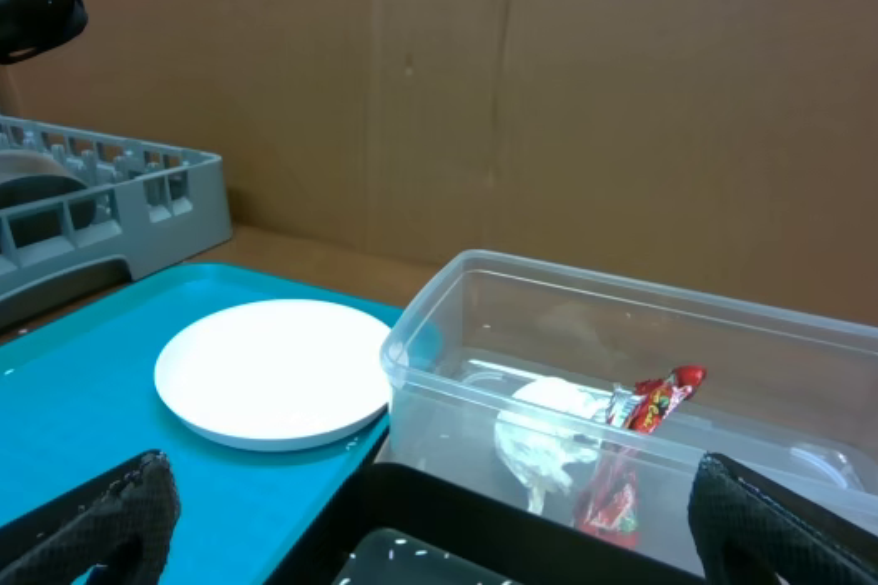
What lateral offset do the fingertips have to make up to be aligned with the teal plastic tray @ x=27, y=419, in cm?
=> Left 27.5 centimetres
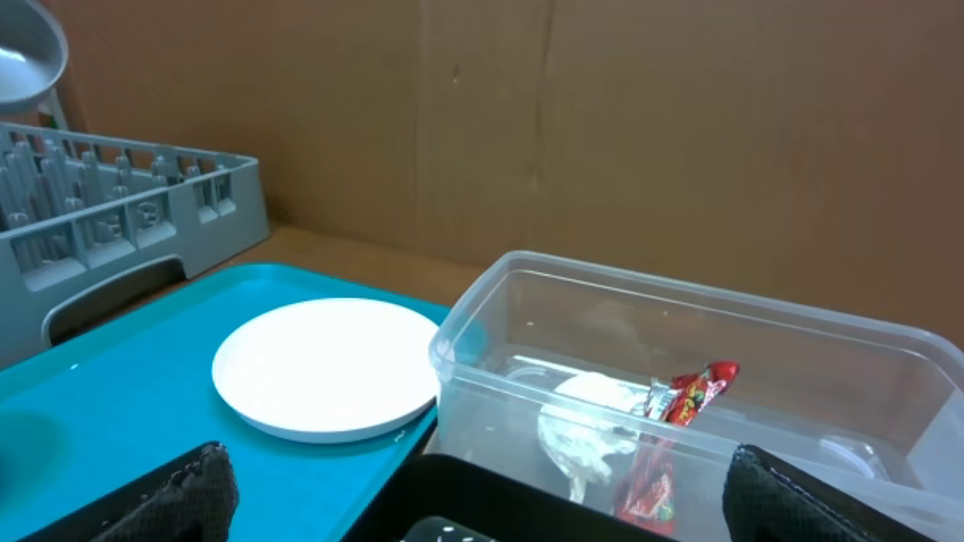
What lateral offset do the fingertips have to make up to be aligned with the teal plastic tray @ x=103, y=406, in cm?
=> Left 27.3 centimetres
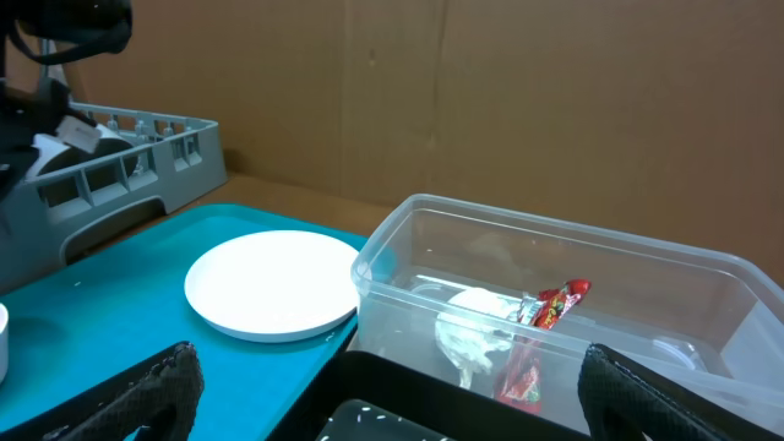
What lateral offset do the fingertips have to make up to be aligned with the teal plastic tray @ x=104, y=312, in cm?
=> Left 27.0 centimetres
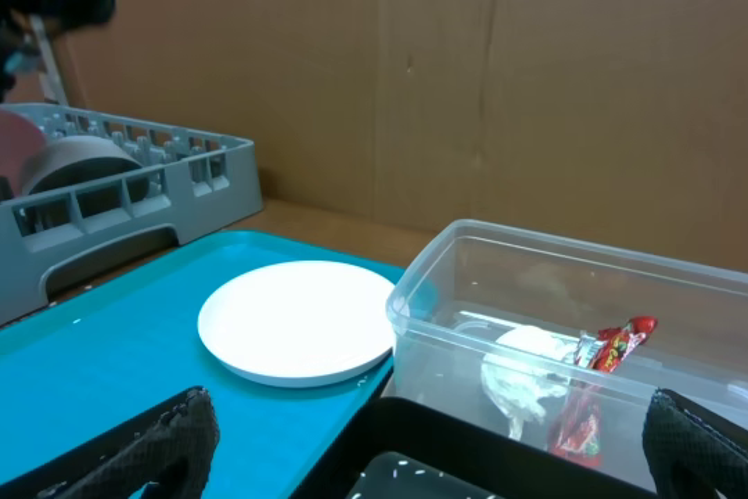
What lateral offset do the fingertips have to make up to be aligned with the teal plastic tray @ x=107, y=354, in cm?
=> Left 27.0 centimetres
